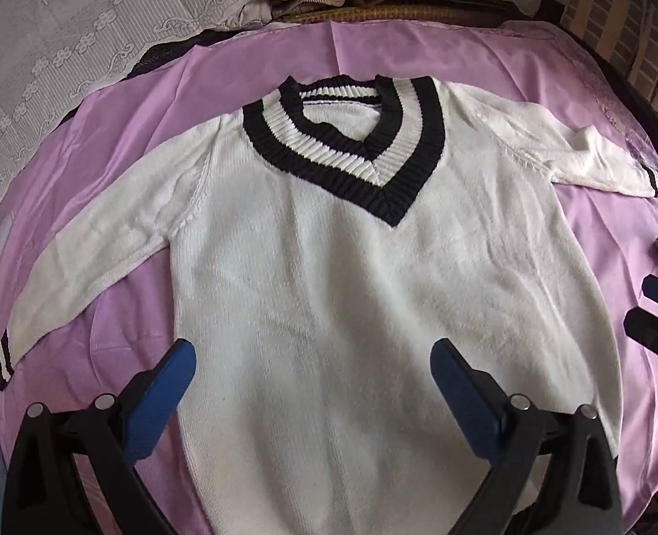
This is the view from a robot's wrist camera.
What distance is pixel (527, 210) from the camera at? roughly 19.6 centimetres
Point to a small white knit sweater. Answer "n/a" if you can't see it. (363, 282)
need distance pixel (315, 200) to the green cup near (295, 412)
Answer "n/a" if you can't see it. n/a
